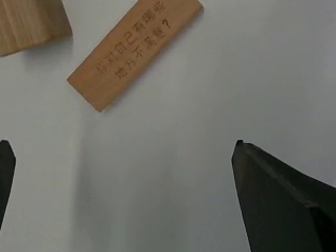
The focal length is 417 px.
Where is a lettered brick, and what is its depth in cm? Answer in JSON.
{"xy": [136, 39], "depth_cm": 20.2}
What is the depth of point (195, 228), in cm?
23.6
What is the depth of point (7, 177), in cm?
15.0
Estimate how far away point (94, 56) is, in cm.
20.8
